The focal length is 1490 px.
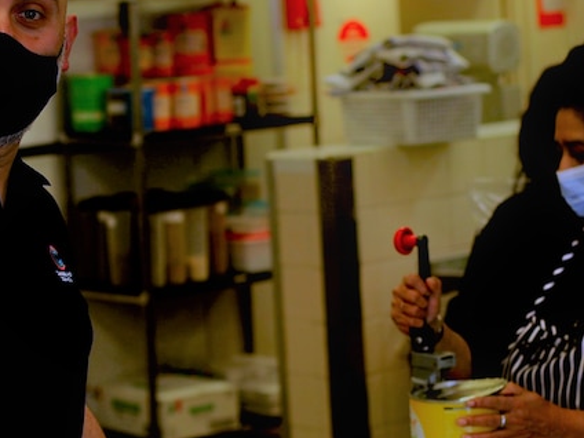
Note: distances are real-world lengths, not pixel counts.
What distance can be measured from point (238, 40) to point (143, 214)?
41.3 inches

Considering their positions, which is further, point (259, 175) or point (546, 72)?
point (259, 175)

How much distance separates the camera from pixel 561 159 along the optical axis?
2.63 metres

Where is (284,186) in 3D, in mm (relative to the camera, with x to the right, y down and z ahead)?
(-24, -101, 4693)

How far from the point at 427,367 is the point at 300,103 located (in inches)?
185

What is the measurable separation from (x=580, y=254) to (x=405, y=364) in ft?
7.61

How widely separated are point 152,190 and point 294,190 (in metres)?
1.67

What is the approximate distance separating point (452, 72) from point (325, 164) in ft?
1.97

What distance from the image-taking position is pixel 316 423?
15.5 ft

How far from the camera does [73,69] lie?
6.24 metres

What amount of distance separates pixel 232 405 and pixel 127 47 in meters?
1.54

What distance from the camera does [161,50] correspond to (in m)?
6.19

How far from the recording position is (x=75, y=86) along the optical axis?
608cm

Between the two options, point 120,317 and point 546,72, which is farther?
point 120,317

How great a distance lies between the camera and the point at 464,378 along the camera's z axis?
258 cm

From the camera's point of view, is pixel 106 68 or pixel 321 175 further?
pixel 106 68

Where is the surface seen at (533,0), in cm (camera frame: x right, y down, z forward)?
(122, -110, 766)

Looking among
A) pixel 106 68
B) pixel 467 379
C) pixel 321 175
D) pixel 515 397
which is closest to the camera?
pixel 515 397

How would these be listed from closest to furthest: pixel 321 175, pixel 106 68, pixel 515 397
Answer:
pixel 515 397
pixel 321 175
pixel 106 68

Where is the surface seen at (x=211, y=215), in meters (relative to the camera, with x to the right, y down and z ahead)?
(-0.34, -0.01, 6.21)

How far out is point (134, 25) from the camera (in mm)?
5874

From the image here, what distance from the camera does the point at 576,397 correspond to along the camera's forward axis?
97.5 inches

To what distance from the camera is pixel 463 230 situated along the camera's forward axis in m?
5.02
